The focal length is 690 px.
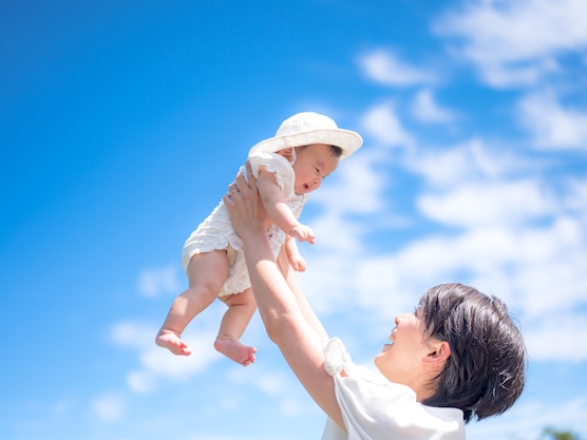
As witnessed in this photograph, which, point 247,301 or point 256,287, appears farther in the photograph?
point 247,301

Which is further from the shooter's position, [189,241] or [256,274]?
[189,241]

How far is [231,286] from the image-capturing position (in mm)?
4246

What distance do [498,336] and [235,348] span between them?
1.43 meters

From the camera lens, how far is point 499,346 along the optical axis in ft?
11.2

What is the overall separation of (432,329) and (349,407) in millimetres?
664

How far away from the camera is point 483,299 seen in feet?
11.7

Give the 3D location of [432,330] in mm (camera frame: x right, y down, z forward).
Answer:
(697, 557, 3490)

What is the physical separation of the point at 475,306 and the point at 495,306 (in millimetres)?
142

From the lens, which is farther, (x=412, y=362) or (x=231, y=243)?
(x=231, y=243)

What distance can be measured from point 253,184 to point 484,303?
1.46 m

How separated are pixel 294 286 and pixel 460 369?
48.0 inches

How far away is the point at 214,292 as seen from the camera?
4043mm

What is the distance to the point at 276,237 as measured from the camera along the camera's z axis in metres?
4.14

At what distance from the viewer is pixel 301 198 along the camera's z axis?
170 inches

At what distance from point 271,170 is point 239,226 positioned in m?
0.41

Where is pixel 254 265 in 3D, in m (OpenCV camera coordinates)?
(-0.19, 0.23, 3.46)

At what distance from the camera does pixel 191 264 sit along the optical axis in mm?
4164

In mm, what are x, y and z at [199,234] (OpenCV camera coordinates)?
(-574, 90, 4219)

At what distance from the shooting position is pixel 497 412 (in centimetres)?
355

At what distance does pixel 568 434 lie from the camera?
23.0 metres
